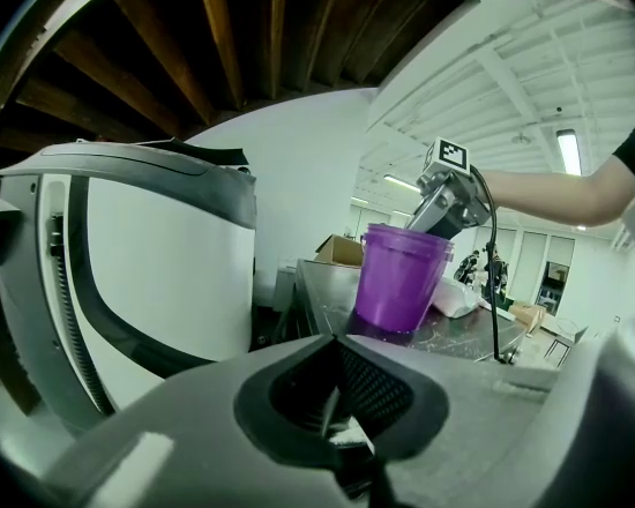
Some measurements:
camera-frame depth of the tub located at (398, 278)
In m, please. 0.249 metres
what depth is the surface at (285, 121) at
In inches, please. 48.8 inches
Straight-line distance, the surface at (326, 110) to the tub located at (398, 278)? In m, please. 1.688 metres
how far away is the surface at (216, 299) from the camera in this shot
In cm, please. 27.4 centimetres
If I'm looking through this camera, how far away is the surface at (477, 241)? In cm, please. 432.0 centimetres
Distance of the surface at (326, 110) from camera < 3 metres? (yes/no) Yes
